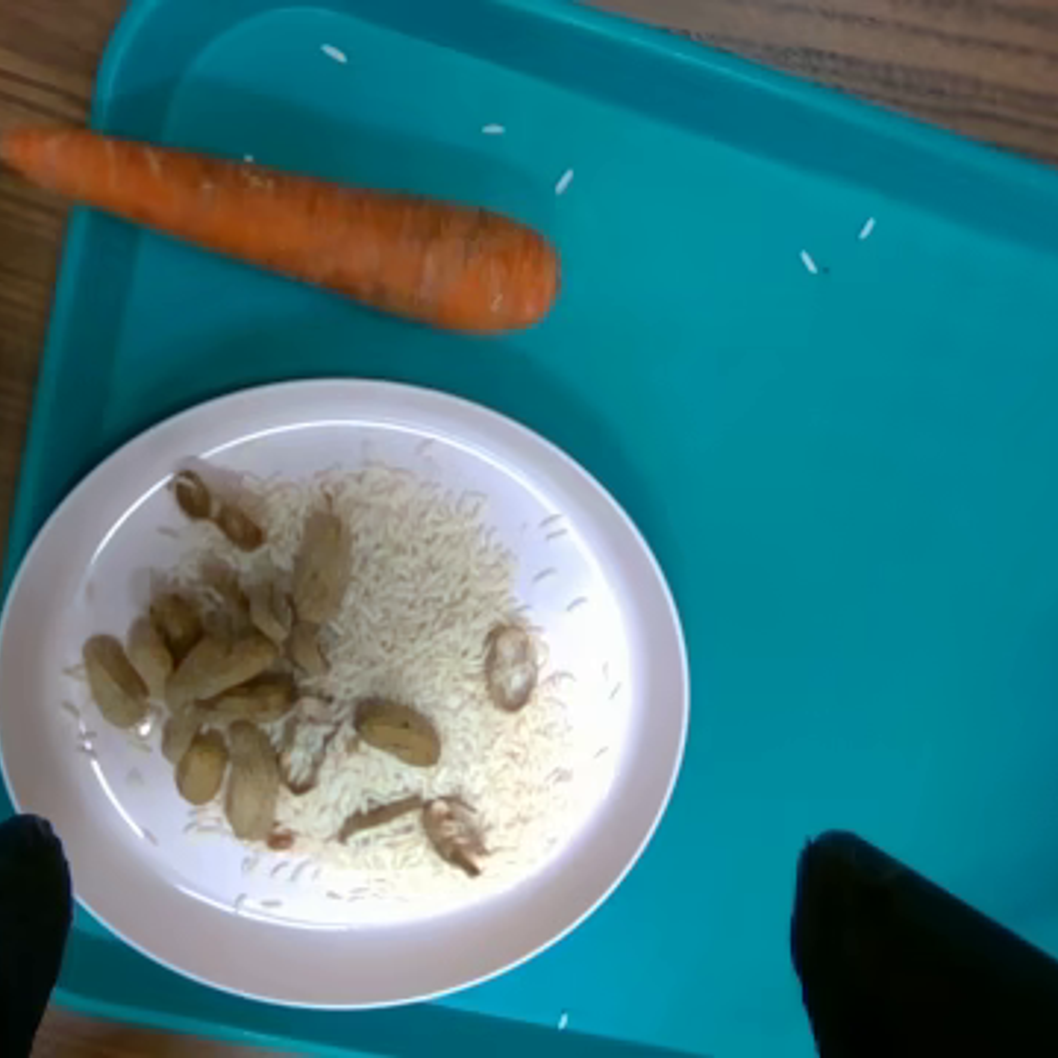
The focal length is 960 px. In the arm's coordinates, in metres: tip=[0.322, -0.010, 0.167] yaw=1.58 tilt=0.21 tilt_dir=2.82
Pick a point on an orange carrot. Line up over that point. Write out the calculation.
Orange carrot: at (442, 263)
Where the gripper would land: (388, 499)
Gap right in the picture ≈ 0.012 m
Gap up in the picture ≈ 0.061 m
Picture right, in the arm's axes = (cos(yaw), sin(yaw)) = (cos(1.58), sin(1.58)) = (-0.009, 1.000)
Picture up, in the arm's axes = (-sin(yaw), cos(yaw)) = (-1.000, -0.009)
Move = gap right * picture right + gap up * picture up = 0.012 * (-0.009, 1.000) + 0.061 * (-1.000, -0.009) = (-0.061, 0.011) m
Goal = tip + move = (0.322, -0.010) + (-0.061, 0.011) = (0.261, 0.001) m
Length of the move = sqrt((-0.061)^2 + 0.011^2) = 0.062 m
Already lined up (within 0.02 m)? 0.062 >= 0.02, so no
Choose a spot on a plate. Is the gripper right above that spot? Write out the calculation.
Plate: at (260, 927)
Where the gripper would land: (388, 499)
Gap right in the picture ≈ -0.038 m
Gap up in the picture ≈ -0.134 m
Picture right, in the arm's axes = (cos(yaw), sin(yaw)) = (cos(1.58), sin(1.58)) = (-0.009, 1.000)
Picture up, in the arm's axes = (-sin(yaw), cos(yaw)) = (-1.000, -0.009)
Move = gap right * picture right + gap up * picture up = -0.038 * (-0.009, 1.000) + (-0.134) * (-1.000, -0.009) = (0.134, -0.037) m
Goal = tip + move = (0.322, -0.010) + (0.134, -0.037) = (0.456, -0.047) m
Length of the move = sqrt(0.134^2 + (-0.037)^2) = 0.139 m
Lined up (within 0.02 m)? 0.139 >= 0.02, so no
